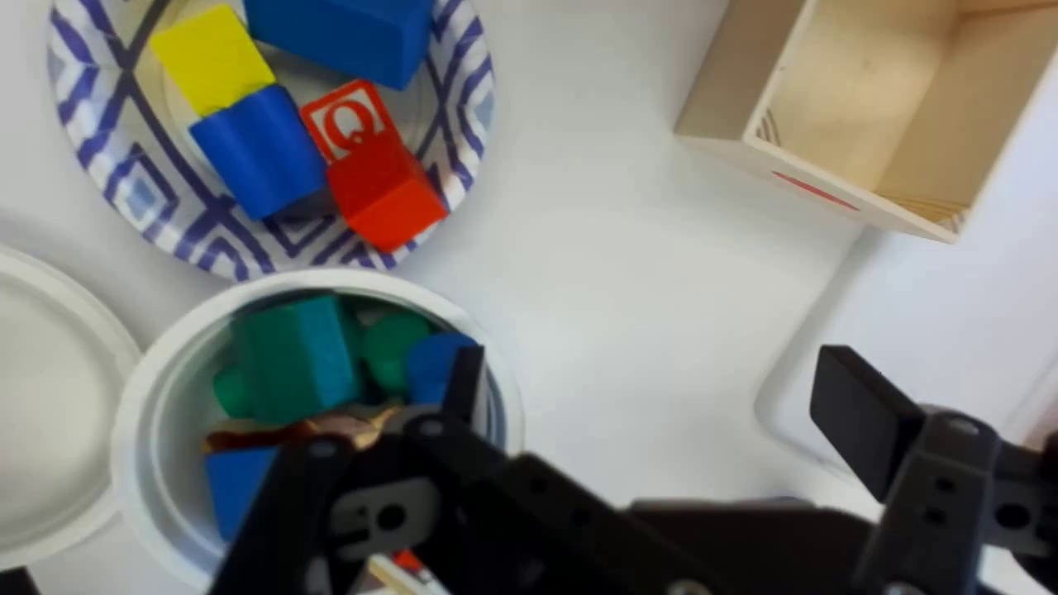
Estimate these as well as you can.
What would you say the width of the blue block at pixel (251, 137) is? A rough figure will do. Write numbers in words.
four centimetres
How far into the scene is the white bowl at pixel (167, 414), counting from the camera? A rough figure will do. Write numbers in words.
twenty-three centimetres
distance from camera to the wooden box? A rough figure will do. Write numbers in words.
thirty-two centimetres
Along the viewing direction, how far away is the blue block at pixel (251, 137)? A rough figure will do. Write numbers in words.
twenty-two centimetres
